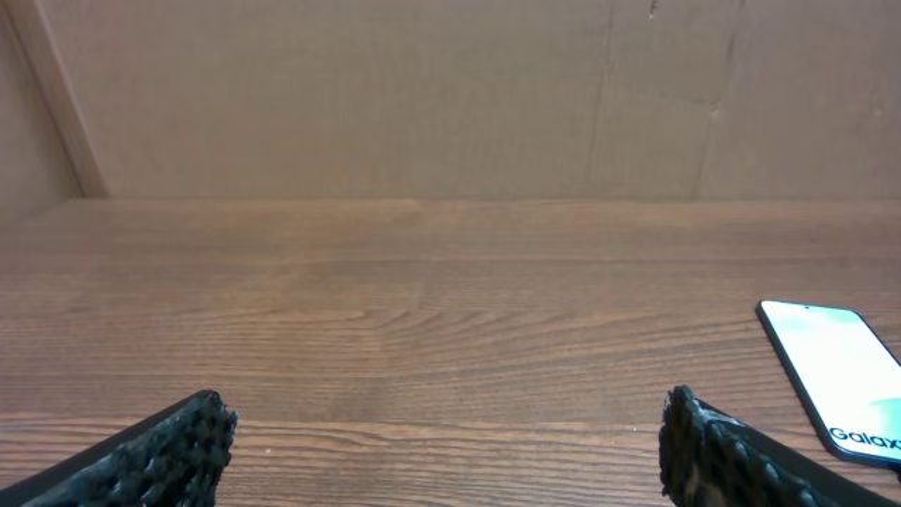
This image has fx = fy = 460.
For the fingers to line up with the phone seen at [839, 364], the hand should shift 28.2 centimetres right.
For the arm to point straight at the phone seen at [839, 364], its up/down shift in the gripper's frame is 14.4 centimetres down.
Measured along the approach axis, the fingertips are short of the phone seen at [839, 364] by 19.0 centimetres.
